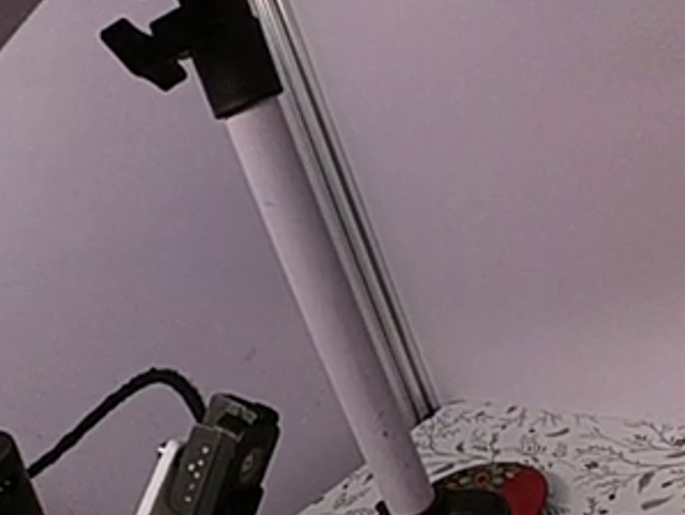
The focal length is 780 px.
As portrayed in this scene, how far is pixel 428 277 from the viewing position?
94.9 cm

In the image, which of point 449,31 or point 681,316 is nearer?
point 681,316

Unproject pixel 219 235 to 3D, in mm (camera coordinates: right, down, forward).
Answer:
(-144, -27, 916)

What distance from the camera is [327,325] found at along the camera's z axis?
0.241 m

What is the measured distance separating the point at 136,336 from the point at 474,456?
40.0 centimetres

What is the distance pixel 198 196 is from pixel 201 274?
90mm

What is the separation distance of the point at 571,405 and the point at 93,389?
532 mm

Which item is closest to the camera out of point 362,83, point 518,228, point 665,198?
point 665,198

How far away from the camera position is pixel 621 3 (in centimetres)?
59.7

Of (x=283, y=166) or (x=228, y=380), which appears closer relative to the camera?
(x=283, y=166)

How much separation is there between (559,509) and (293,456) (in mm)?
379

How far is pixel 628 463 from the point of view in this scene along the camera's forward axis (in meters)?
0.698

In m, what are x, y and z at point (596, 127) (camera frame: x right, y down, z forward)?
(0.223, -0.120, 0.671)

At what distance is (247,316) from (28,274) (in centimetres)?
26.6

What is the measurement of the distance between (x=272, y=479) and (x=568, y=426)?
0.362 metres

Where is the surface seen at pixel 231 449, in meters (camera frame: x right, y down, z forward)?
(-0.042, 0.070, 0.283)

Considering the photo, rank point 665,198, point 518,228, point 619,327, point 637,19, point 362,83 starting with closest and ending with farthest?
point 637,19 < point 665,198 < point 619,327 < point 518,228 < point 362,83

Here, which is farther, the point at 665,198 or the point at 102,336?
the point at 102,336

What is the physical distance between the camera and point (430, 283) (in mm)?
953

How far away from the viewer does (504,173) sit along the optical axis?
782 millimetres

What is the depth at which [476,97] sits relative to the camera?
0.770 meters

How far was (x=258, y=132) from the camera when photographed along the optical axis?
0.231 metres

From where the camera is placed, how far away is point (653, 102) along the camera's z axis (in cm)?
61.3
